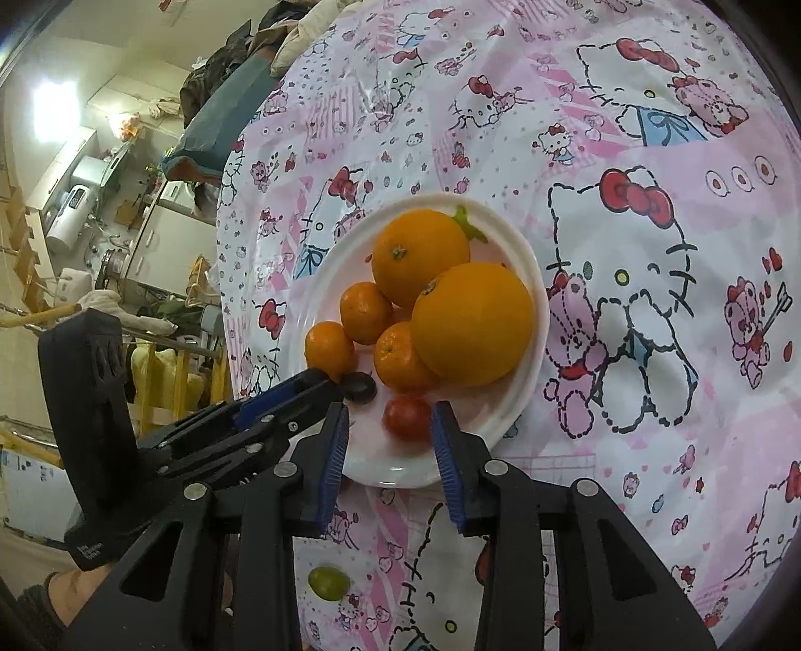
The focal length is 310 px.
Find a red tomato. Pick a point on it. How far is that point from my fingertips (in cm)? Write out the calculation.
Where the fingertips would meet: pixel (391, 418), depth ~ 12.9 cm
Red tomato: pixel (407, 414), depth ~ 17.0 cm
Forward = object depth - fingertip depth = 17.0 - 12.9 = 4.1 cm
Right of the fingertips ~ 0.9 cm
Down from the fingertips ~ 0.9 cm
Straight-line distance = sqrt(forward**2 + right**2 + down**2) = sqrt(4.1**2 + 0.9**2 + 0.9**2) = 4.3 cm
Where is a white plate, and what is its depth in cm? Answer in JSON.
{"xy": [376, 459], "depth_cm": 18.1}
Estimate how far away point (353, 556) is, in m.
0.191
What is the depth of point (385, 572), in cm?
17.0
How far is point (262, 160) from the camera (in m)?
0.397
